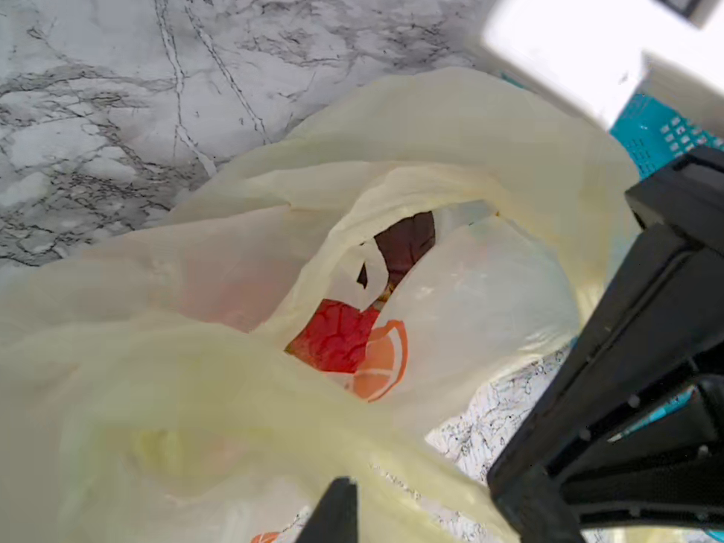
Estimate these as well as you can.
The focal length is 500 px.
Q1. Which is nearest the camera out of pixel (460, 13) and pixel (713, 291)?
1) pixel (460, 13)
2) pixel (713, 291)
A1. 2) pixel (713, 291)

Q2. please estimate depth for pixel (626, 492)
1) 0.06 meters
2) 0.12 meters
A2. 2) 0.12 meters

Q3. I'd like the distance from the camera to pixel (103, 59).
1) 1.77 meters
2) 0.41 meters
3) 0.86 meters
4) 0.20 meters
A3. 2) 0.41 meters

